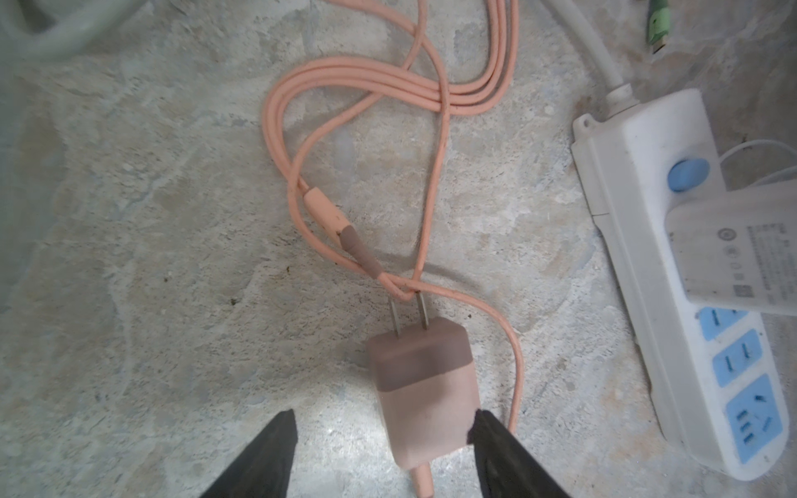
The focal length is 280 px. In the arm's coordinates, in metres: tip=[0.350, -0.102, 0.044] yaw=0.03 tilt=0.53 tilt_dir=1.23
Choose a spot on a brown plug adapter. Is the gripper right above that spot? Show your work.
Brown plug adapter: pixel (421, 360)
Spot straight below the gripper: (365, 382)
Offset right in the image ≈ 0.018 m
Offset up in the image ≈ 0.015 m
Image right, in the arm's axes = (cos(yaw), sin(yaw)) = (cos(0.03), sin(0.03)) = (1.000, 0.030)
Image up, in the arm's axes = (-sin(yaw), cos(yaw)) = (-0.030, 1.000)
Move = offset right × image right + offset up × image up = 0.018 × (1.000, 0.030) + 0.015 × (-0.030, 1.000) = (0.018, 0.016) m
New position = tip + move = (0.350, -0.102) + (0.018, 0.016) = (0.368, -0.086) m
Distance to move = √(0.018² + 0.016²) = 0.024 m
Lined up (within 0.02 m)? 0.024 ≥ 0.02, so no
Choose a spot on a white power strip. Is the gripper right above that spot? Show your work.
White power strip: pixel (704, 357)
Spot straight below the gripper: (365, 382)
Offset right in the image ≈ 0.165 m
Offset up in the image ≈ 0.008 m
Image right, in the arm's axes = (cos(yaw), sin(yaw)) = (cos(0.03), sin(0.03)) = (1.000, 0.030)
Image up, in the arm's axes = (-sin(yaw), cos(yaw)) = (-0.030, 1.000)
Move = offset right × image right + offset up × image up = 0.165 × (1.000, 0.030) + 0.008 × (-0.030, 1.000) = (0.165, 0.013) m
New position = tip + move = (0.350, -0.102) + (0.165, 0.013) = (0.515, -0.089) m
Distance to move = √(0.165² + 0.013²) = 0.166 m
Lined up (within 0.02 m)? 0.166 ≥ 0.02, so no
